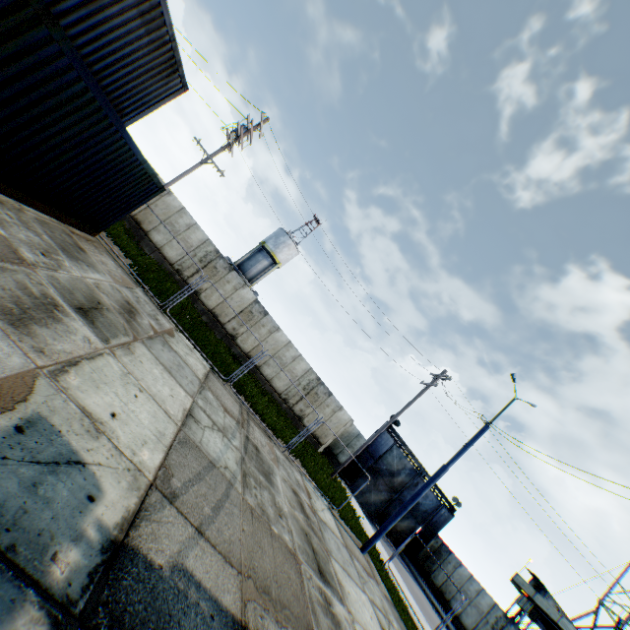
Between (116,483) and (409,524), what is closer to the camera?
(116,483)

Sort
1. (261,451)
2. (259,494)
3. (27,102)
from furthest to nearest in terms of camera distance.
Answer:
(261,451)
(259,494)
(27,102)

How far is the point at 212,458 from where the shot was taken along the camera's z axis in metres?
6.70

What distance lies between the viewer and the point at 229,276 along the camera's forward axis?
814 inches

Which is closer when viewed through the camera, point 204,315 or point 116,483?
point 116,483

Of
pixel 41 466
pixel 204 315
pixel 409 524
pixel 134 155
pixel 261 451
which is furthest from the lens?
pixel 409 524

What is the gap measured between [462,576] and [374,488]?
9.27m

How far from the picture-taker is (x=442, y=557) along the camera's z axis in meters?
27.5

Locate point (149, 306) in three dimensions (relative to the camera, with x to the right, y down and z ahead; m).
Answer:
(-5.79, -0.29, 11.00)

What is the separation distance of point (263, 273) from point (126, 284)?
96.2ft

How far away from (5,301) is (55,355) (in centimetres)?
98

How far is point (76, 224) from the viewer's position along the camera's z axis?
386 inches

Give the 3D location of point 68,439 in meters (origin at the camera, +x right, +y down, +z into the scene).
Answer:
(-2.83, 1.43, 3.62)

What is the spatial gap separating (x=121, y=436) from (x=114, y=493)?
40.3 inches

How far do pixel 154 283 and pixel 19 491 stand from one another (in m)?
12.3

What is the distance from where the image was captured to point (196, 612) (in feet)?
11.4

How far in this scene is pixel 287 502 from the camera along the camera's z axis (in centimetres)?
910

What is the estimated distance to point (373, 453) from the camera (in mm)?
26875

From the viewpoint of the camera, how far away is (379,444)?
88.5 ft

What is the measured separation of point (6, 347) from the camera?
378 centimetres

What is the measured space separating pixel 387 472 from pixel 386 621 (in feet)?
62.5

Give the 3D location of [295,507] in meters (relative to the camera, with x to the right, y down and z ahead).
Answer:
(-0.57, 5.76, 9.43)

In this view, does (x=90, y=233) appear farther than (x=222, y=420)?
Yes
